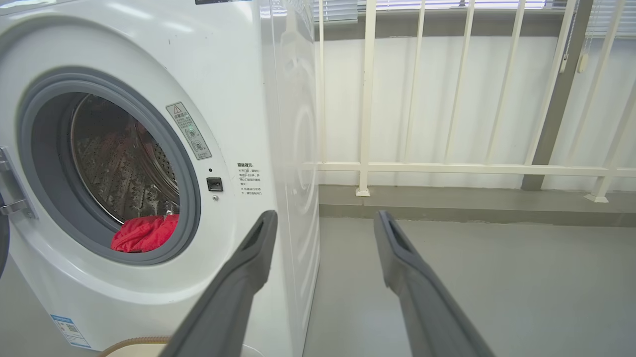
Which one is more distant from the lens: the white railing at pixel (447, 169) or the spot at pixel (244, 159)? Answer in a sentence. As for the white railing at pixel (447, 169) and the spot at pixel (244, 159), the farther away is the white railing at pixel (447, 169).
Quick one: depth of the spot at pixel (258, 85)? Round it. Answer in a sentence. The spot at pixel (258, 85) lies at roughly 29 cm from the camera.
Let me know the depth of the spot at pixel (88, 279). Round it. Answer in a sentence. The depth of the spot at pixel (88, 279) is 49 cm.
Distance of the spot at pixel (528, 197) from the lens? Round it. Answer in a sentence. In this image, the depth of the spot at pixel (528, 197) is roughly 125 cm.
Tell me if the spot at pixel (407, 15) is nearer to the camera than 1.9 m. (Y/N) Y
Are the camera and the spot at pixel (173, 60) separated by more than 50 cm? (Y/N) N
